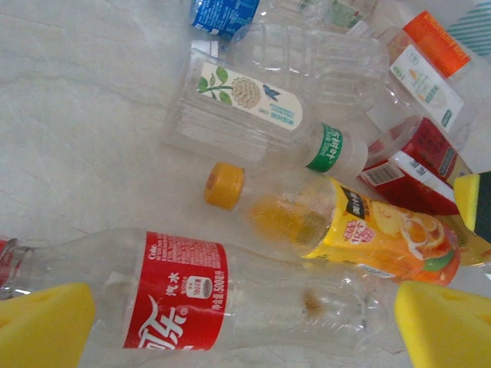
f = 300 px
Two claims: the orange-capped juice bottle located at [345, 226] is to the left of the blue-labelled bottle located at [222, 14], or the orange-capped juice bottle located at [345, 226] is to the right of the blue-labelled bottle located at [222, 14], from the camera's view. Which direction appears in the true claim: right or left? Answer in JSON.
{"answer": "right"}

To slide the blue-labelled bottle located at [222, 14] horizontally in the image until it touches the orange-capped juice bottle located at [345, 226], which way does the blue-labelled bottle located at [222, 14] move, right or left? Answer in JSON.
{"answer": "right"}

